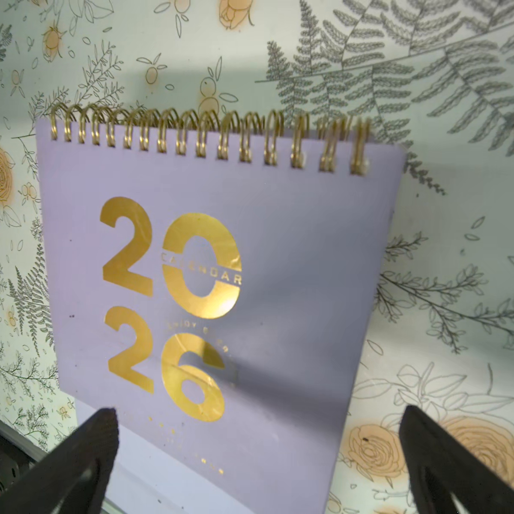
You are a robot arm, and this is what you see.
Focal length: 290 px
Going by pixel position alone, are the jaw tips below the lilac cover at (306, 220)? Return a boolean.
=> True.
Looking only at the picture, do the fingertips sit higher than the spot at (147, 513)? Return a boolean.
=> True.
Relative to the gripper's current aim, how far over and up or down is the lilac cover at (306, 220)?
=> Right 1.5cm and up 5.8cm.
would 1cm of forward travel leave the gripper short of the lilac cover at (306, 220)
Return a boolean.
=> True
